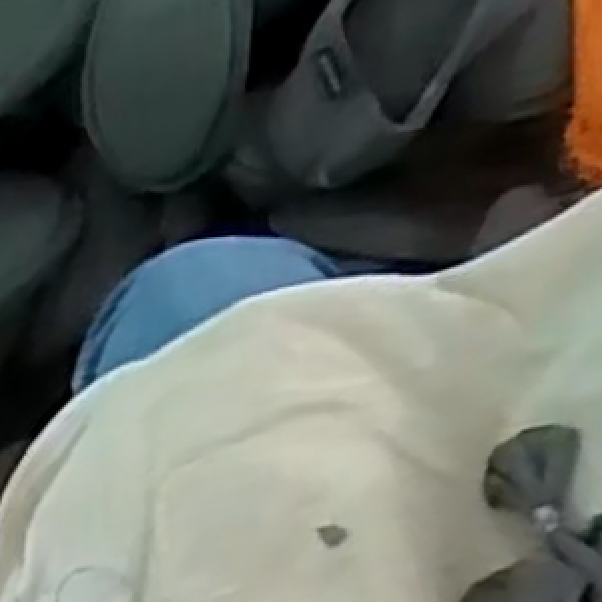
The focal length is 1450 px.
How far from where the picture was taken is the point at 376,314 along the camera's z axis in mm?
549

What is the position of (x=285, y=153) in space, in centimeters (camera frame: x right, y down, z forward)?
(-0.9, -8.8, 87.0)

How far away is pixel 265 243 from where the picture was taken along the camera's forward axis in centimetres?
56.3

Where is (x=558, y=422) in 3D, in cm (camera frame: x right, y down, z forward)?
(9.9, 4.6, 55.0)

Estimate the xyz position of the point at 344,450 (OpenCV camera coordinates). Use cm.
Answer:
(1.5, 5.3, 50.9)

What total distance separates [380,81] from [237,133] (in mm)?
91

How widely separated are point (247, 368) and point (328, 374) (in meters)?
0.03

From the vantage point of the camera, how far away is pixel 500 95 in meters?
0.88

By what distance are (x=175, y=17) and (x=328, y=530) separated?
0.44 metres

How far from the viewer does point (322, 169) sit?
0.87m

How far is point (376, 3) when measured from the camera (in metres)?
0.86

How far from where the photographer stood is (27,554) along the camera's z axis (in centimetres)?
51.8

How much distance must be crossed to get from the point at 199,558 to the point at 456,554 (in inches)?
4.38

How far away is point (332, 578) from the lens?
0.47m

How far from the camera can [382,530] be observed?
49.4cm

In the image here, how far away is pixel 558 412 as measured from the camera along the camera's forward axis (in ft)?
1.81

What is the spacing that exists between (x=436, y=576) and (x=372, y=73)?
0.40 m

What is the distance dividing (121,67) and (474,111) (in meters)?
0.21
